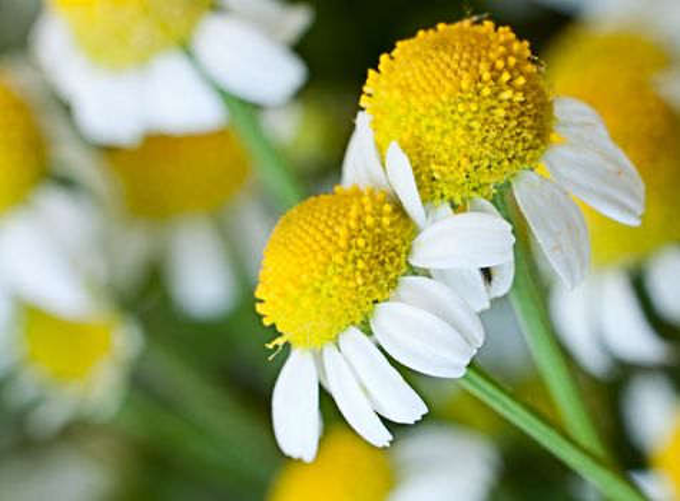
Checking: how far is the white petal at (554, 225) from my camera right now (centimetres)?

8.1 centimetres

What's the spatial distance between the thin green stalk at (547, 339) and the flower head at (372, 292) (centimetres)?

0.8 centimetres

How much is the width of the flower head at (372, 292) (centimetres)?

1.3 centimetres

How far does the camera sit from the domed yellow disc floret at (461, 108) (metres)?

0.081 metres

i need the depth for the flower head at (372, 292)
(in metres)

0.081 metres

